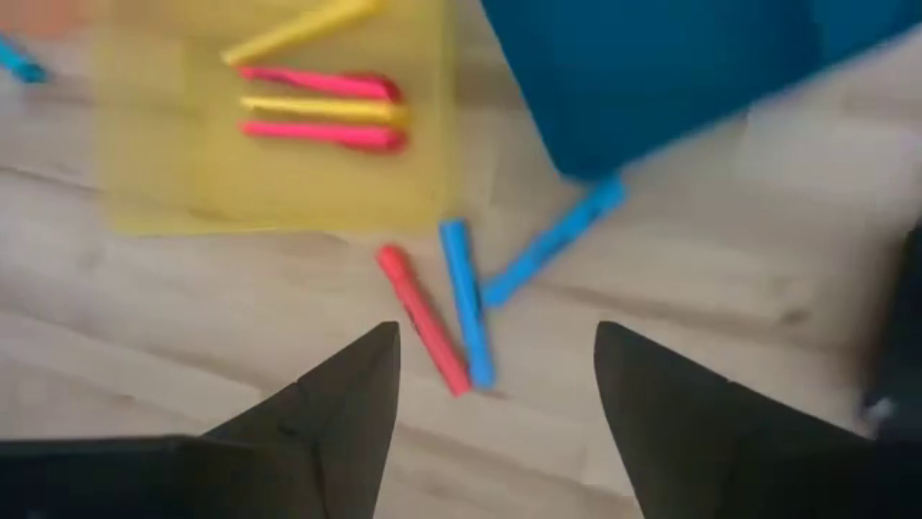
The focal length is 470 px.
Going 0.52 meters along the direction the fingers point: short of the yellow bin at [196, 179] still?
No.

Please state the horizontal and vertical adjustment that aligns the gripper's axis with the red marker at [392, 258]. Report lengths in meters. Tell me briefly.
Go 0.058 meters to the left and 0.062 meters down.

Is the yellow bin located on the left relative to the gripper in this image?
Yes.

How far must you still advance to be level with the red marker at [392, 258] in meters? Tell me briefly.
0.226 meters.

